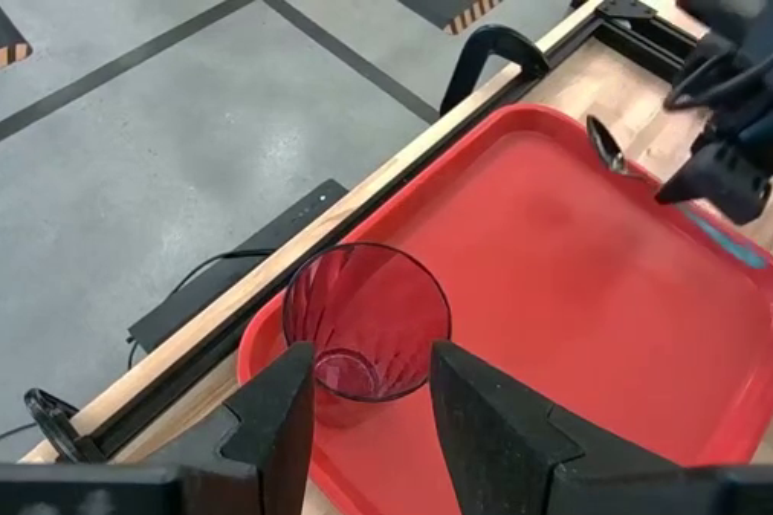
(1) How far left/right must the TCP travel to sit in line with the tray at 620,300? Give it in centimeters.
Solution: 26.2 centimeters to the right
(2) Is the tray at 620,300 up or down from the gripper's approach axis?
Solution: down
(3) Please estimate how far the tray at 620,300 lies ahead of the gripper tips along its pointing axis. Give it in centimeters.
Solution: 33.7 centimeters
